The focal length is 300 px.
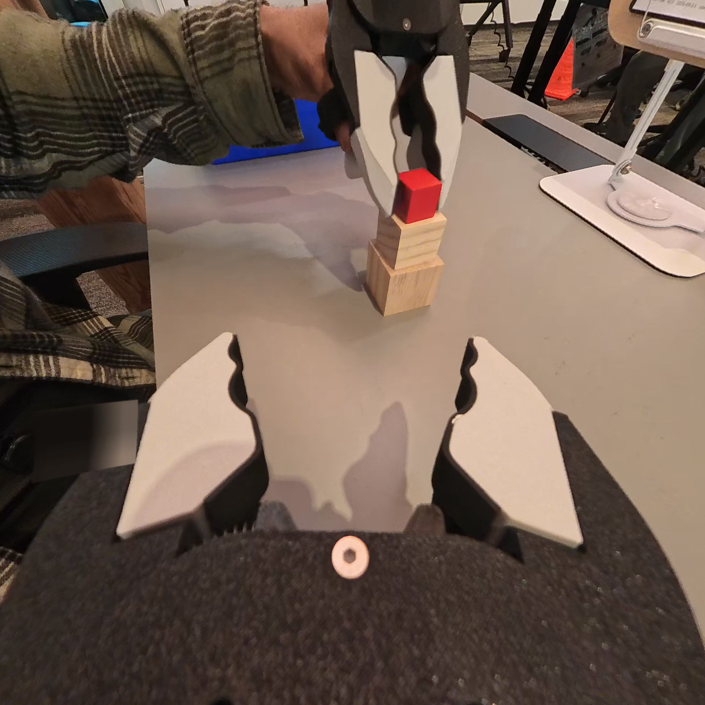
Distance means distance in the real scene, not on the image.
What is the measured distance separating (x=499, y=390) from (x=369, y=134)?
18.2cm

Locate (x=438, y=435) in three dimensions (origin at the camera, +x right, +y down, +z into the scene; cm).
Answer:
(6.4, 6.2, 22.1)

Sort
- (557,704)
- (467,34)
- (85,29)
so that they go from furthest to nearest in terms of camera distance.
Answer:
(467,34), (85,29), (557,704)

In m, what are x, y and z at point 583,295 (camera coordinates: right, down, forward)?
(0.240, -0.059, 0.307)

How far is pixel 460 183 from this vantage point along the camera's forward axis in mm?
431

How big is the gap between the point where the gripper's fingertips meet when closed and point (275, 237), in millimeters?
259

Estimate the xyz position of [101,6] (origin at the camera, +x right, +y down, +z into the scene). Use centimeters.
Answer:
(-147.9, -204.4, 174.5)

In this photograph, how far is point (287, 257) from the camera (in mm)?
330

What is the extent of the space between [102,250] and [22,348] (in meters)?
0.206

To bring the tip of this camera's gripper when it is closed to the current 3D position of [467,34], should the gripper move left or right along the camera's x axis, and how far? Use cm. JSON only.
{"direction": "right", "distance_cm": 149.6}

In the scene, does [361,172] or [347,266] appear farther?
[347,266]

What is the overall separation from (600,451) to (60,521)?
289 mm

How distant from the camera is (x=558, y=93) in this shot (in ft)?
9.016

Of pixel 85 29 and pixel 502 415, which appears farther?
pixel 85 29

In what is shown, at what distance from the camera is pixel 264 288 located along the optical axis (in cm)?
30.2

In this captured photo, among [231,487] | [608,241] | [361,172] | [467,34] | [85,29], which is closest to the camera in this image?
[231,487]

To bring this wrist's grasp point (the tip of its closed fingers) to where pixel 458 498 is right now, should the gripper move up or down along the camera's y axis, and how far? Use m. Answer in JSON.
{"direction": "down", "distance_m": 0.043}

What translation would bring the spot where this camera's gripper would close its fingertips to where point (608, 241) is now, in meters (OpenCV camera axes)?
(0.312, -0.126, 0.216)

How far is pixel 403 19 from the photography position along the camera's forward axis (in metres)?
0.179

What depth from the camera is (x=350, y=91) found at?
0.591 feet

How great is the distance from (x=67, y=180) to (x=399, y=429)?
406mm

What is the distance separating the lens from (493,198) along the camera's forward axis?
41.0cm

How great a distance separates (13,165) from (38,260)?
0.555 ft

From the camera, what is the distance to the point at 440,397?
238 millimetres

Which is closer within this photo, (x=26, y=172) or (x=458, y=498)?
(x=458, y=498)

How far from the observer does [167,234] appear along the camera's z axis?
347mm

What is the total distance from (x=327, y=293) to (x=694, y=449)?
0.318 metres
